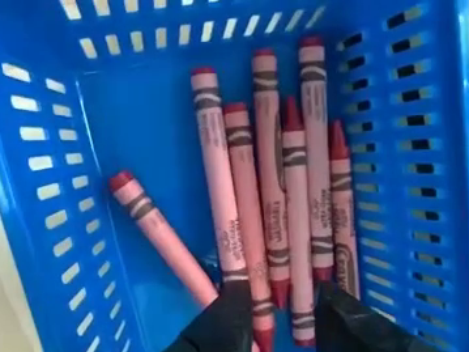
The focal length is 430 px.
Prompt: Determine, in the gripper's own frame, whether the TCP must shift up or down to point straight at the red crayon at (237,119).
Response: Up.

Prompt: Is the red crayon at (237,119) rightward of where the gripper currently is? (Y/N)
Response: N.

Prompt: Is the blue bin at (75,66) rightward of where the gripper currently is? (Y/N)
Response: N.

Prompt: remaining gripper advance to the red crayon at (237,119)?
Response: 0.052 meters.

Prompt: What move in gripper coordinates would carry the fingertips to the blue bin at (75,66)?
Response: 0.064 meters left; 0.058 meters up; 0.042 meters forward.

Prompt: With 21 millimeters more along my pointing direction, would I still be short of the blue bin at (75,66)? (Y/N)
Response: Y.

